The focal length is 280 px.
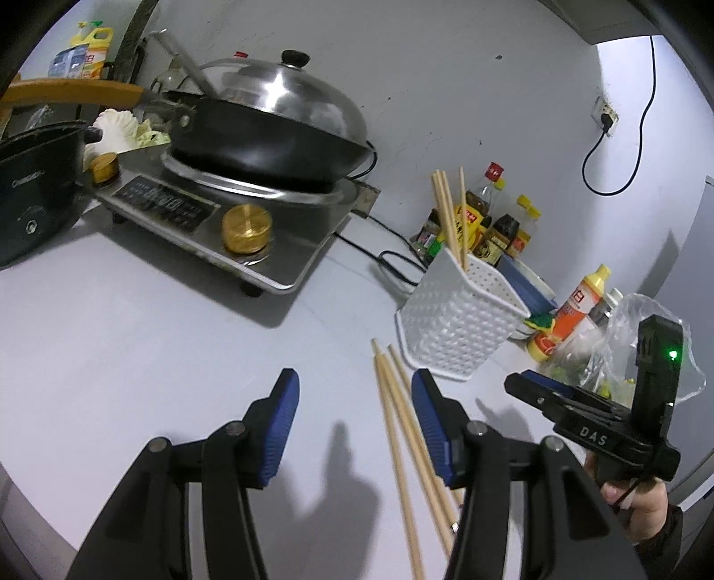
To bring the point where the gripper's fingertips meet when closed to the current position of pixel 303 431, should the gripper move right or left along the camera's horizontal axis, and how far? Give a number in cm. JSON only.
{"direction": "left", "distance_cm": 3.6}

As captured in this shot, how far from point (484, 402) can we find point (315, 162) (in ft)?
1.130

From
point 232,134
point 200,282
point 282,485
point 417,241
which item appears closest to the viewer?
point 282,485

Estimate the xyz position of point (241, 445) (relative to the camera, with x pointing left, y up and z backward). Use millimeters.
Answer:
(33, -42, -69)

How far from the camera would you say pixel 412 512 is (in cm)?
16.1

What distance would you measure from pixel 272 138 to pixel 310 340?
20.0 cm

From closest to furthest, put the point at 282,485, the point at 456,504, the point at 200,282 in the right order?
the point at 282,485
the point at 456,504
the point at 200,282

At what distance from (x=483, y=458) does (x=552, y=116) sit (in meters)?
0.759

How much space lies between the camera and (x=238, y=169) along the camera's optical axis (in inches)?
9.70

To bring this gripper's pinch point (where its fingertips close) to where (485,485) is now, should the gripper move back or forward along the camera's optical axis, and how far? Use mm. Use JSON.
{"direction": "back", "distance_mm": 79}

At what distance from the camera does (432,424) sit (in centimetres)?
8.7

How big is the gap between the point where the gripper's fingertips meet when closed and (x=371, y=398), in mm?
117

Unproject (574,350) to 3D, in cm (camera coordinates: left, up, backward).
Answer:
(-40.1, -8.3, -37.1)

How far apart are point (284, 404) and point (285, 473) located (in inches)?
3.85

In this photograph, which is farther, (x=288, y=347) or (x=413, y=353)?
(x=413, y=353)

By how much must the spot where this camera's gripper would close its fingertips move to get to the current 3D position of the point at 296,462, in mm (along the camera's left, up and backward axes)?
(39, -74, -33)

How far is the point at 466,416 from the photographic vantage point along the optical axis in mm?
84

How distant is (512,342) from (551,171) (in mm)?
448

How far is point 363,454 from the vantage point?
0.620ft

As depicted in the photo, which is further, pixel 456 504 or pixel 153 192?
pixel 153 192

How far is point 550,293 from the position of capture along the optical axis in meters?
0.419

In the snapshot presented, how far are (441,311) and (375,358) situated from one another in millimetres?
82

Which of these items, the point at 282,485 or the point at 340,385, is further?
the point at 340,385

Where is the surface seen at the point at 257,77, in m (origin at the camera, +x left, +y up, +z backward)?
(0.100, 0.238, -0.200)

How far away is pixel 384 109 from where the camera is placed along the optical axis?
1.614 feet

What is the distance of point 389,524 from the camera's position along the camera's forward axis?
0.148m

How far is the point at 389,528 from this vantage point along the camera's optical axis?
0.478 ft
